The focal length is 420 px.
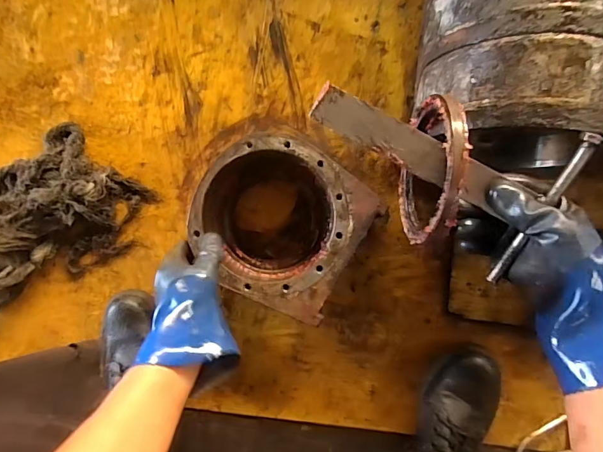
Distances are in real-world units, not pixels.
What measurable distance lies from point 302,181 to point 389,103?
0.185 m

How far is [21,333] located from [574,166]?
759mm

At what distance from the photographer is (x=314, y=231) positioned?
0.645 metres

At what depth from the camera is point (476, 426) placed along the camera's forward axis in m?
0.581

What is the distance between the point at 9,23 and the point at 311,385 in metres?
0.756

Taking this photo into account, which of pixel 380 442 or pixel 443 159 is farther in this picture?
pixel 380 442

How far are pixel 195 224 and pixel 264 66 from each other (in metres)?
0.285

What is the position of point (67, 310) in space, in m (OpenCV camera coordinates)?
(-0.377, 0.136, 0.643)

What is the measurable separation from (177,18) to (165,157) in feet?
0.731

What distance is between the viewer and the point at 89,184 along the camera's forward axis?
24.03 inches

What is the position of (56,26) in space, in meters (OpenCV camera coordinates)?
(-0.400, -0.325, 0.650)

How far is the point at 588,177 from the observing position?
25.41 inches

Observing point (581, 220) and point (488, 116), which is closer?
point (581, 220)

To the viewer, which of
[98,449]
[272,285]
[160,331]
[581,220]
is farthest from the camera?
[272,285]

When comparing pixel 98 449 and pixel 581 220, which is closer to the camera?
pixel 98 449

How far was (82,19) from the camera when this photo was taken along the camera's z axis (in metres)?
0.651

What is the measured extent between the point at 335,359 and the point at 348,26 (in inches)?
20.52

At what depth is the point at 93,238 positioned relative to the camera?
625 millimetres

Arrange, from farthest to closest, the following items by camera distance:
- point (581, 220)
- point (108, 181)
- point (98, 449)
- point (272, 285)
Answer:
point (108, 181)
point (272, 285)
point (581, 220)
point (98, 449)

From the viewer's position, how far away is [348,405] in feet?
2.117

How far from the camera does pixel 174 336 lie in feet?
1.332

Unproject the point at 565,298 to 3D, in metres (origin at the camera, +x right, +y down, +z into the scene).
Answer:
(0.220, 0.061, 0.366)

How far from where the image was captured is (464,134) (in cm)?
37.3
